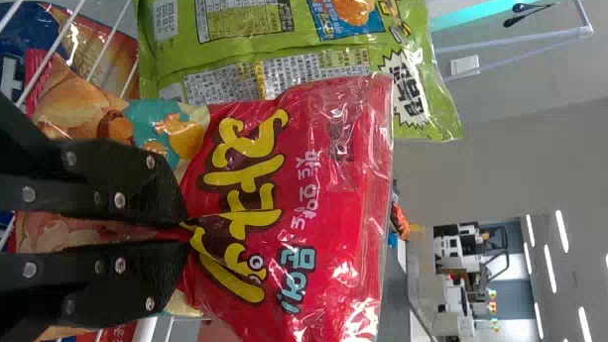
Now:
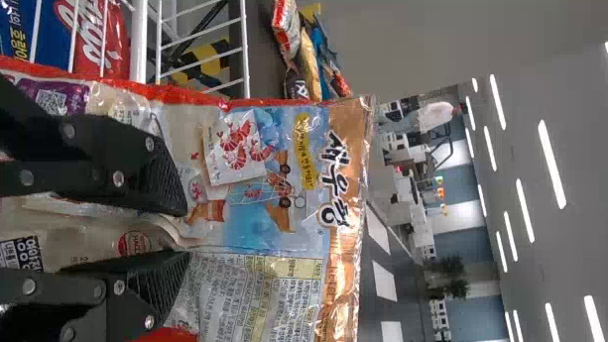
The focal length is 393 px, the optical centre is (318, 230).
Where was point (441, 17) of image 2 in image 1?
[507, 153]
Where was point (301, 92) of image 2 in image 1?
hidden
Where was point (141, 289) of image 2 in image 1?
on the gripper
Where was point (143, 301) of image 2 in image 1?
on the gripper
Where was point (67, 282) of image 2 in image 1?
on the gripper
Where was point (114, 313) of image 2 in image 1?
on the gripper
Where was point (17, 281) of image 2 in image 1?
on the gripper
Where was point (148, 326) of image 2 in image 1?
on the gripper
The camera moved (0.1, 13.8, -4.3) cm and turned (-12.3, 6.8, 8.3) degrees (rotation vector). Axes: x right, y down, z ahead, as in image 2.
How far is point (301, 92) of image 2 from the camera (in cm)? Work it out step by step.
Same point in image 1: hidden, so can't triangulate
Depth ≈ 112.6 cm
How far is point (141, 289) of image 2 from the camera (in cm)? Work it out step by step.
Same point in image 1: it moves with the camera, so can't triangulate
Depth ≈ 14.1 cm
